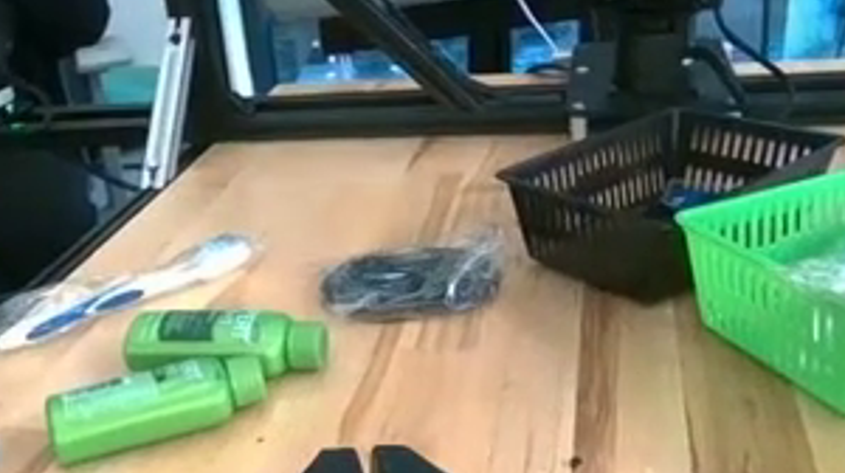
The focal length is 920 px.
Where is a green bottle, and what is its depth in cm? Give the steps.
Pixel: (150, 406)
Opposite edges: (48, 434), (264, 377)
Apparent span = √((264 − 48)² + (434 − 377)²) = 223 px
Actual span ≈ 9.9 cm
Distance = focal length × actual span / apparent span = 920 × 9.9 / 223 = 40.8 cm
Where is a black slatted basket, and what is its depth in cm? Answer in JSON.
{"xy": [683, 142], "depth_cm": 58.2}
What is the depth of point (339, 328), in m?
0.487
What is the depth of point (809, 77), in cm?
72.6
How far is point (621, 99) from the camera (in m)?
0.694
